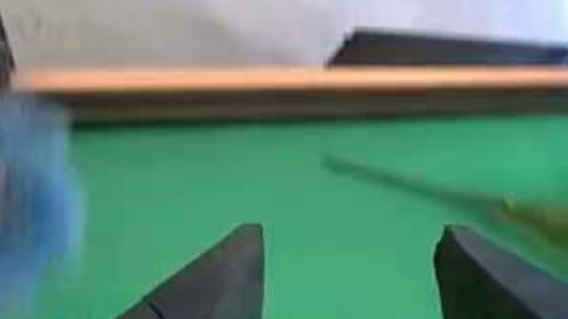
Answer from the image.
* **point [157, 255] distance from viewpoint:** 34.9 centimetres
* **point [242, 310] distance from viewpoint:** 8.3 centimetres
* **point [378, 123] distance from viewpoint:** 41.5 centimetres
* **point [491, 144] distance from viewpoint:** 43.9 centimetres
* **point [282, 4] distance from viewpoint:** 138.8 centimetres
* **point [289, 48] distance from viewpoint:** 136.5 centimetres
* **distance from camera to point [280, 10]:** 138.2 centimetres
